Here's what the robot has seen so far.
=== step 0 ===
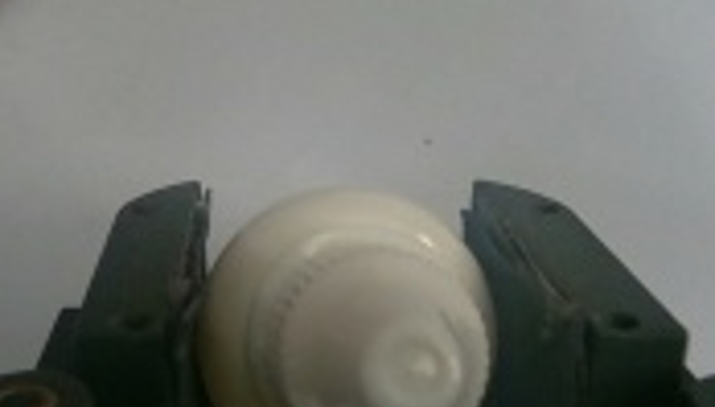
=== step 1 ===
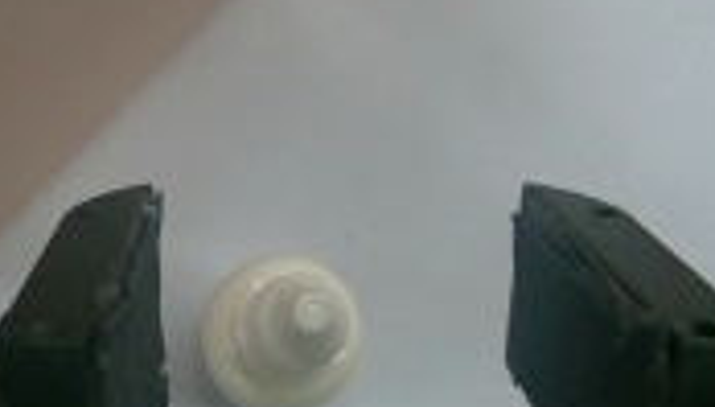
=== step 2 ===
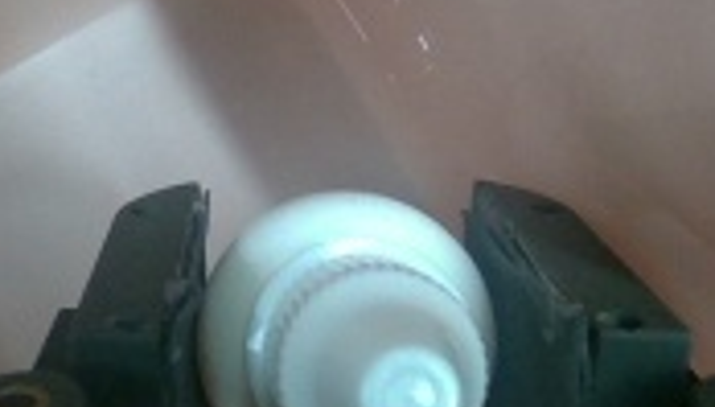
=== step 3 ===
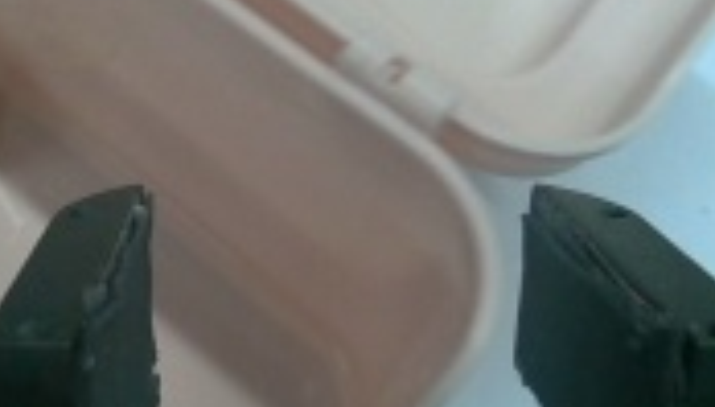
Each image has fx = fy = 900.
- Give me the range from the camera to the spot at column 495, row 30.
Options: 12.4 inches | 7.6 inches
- 7.6 inches
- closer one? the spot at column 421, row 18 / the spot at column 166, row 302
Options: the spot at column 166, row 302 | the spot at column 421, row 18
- the spot at column 421, row 18
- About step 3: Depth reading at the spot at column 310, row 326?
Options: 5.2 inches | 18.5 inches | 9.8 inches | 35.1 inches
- 9.8 inches
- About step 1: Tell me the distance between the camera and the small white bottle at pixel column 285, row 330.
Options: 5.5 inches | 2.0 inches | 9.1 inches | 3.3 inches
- 5.5 inches
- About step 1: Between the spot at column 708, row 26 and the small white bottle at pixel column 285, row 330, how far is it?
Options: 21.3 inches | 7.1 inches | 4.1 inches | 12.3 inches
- 7.1 inches
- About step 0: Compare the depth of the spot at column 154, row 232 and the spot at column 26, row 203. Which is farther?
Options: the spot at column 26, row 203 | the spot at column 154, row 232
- the spot at column 26, row 203
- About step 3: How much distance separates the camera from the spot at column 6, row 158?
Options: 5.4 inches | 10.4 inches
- 10.4 inches
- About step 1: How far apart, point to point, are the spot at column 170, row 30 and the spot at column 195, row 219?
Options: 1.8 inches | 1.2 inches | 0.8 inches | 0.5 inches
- 1.8 inches
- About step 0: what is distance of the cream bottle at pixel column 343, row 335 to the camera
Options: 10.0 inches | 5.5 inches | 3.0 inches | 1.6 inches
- 3.0 inches
